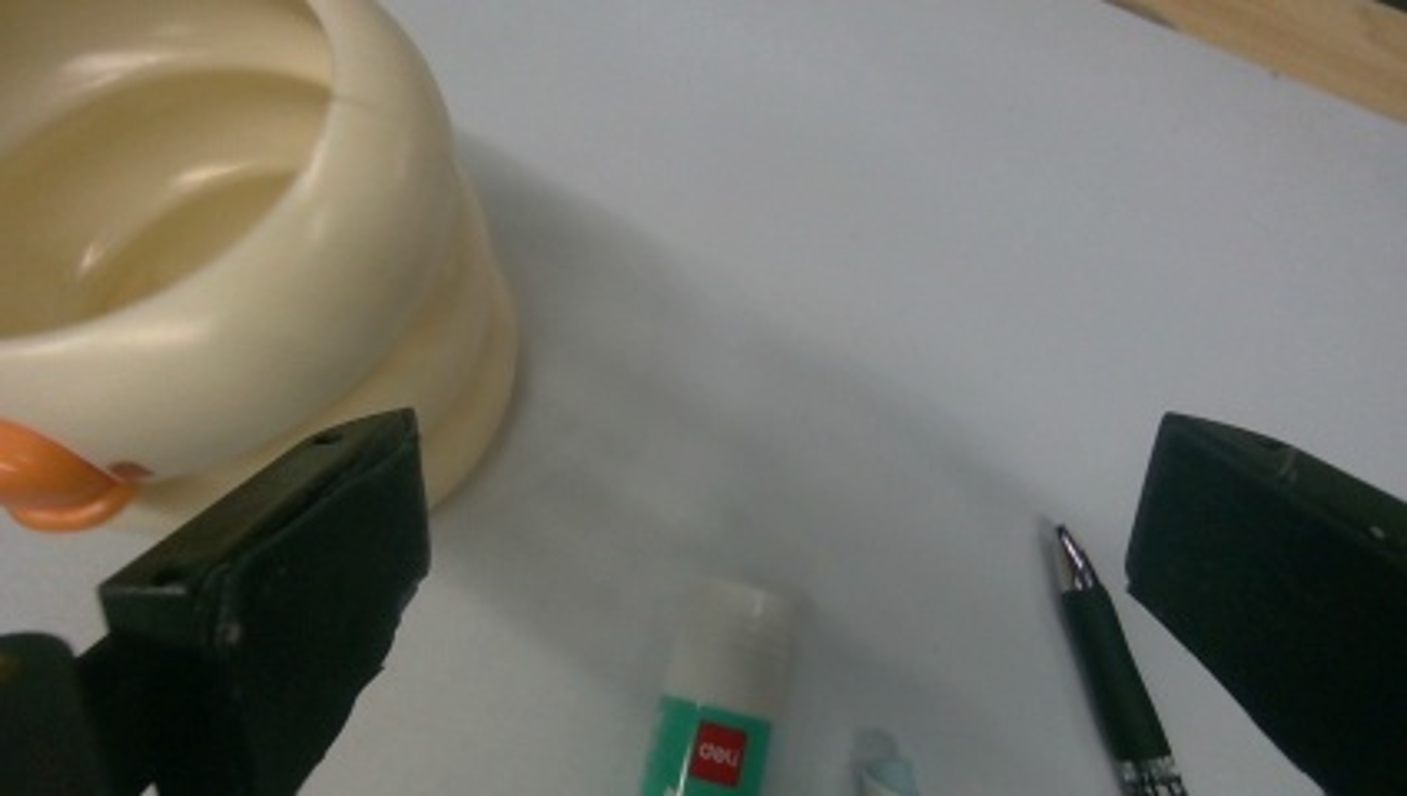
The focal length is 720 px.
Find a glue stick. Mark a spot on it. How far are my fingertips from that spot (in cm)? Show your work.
Where the fingertips would meet: pixel (759, 439), depth ≈ 11.2 cm
Glue stick: pixel (731, 658), depth ≈ 16.1 cm
Ahead = object depth - fingertip depth = 16.1 - 11.2 = 4.9 cm
Right of the fingertips ≈ -0.2 cm
Down from the fingertips ≈ 5.2 cm
Total distance = √(ahead² + right² + down²) = √(4.9² + (-0.2)² + 5.2²) = 7.1 cm
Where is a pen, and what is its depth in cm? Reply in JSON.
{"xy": [1136, 737], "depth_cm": 16.4}
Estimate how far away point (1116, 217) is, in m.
0.231
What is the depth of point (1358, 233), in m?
0.235
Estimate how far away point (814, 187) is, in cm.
22.9
